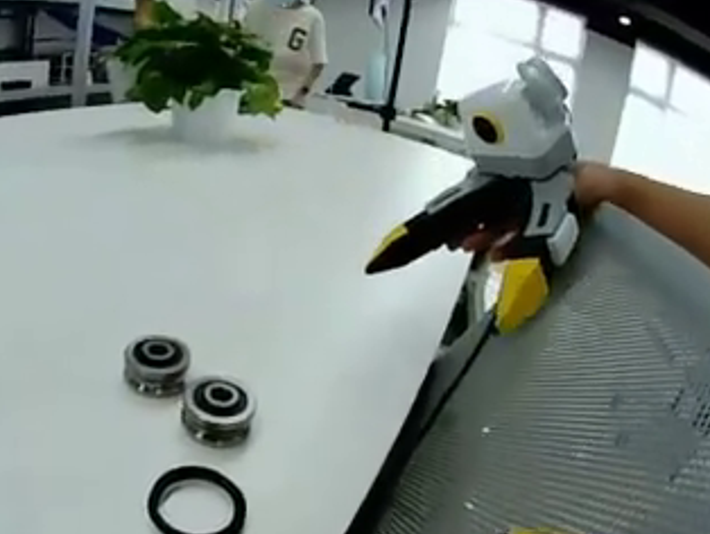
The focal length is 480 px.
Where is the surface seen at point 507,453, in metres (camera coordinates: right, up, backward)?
(0.083, -0.091, -0.225)

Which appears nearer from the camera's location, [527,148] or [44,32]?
[527,148]

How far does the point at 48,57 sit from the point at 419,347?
2.98m

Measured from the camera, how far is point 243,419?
0.792 ft

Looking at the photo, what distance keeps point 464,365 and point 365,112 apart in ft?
6.74

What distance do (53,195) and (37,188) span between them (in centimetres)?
4.4

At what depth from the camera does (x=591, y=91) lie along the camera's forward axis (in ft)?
16.59

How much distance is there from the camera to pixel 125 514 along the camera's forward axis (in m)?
0.18

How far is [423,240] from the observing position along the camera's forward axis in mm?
387

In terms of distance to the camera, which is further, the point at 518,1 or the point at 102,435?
the point at 518,1

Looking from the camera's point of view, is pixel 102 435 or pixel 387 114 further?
pixel 387 114

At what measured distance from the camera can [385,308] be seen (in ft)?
1.48

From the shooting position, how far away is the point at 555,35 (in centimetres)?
502.1

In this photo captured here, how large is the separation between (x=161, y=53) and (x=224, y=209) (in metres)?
0.48

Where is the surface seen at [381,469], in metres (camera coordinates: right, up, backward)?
(0.019, -0.117, -0.265)

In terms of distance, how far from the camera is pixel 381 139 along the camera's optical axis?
174.8 cm

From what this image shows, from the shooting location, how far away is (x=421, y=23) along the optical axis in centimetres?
543.6

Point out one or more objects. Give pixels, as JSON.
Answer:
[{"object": "bare forearm", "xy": [699, 225]}]
